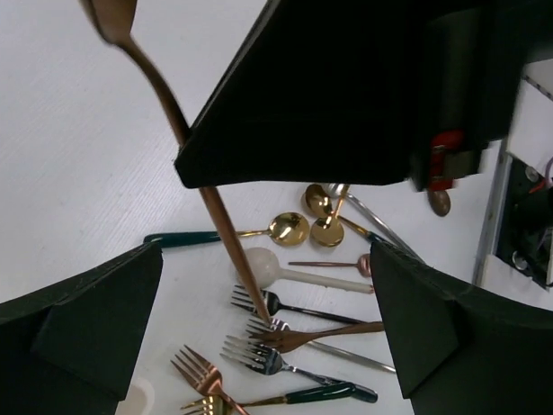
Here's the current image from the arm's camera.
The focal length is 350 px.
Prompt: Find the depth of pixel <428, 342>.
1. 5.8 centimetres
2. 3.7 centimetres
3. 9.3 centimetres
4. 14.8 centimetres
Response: 3

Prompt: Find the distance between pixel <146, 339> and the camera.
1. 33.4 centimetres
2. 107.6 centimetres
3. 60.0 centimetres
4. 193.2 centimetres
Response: 1

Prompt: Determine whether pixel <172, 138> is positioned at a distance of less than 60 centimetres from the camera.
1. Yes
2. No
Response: 1

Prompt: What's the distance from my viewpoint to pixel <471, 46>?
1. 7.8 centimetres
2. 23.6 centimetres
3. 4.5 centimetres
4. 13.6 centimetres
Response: 1

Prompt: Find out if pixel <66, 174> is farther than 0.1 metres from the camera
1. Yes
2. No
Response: 1

